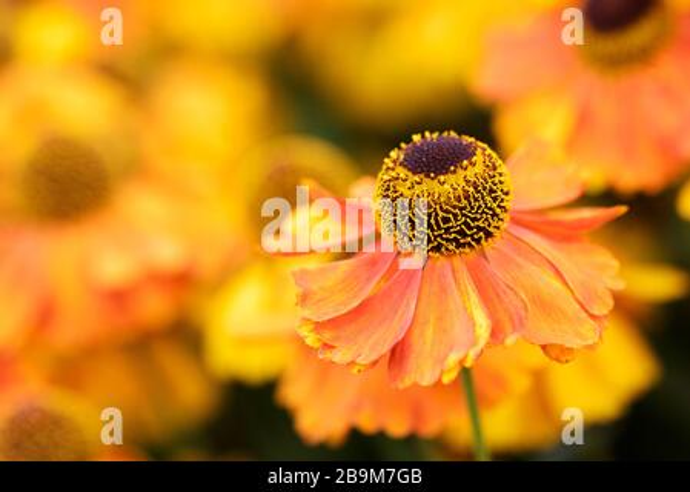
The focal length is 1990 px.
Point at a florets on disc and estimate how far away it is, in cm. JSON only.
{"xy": [444, 192], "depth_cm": 30.2}
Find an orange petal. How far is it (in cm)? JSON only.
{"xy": [434, 329], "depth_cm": 28.9}
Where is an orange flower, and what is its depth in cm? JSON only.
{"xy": [464, 265], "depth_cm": 30.0}
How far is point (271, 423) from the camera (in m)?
0.42
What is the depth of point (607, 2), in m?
0.40
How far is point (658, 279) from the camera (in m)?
0.38
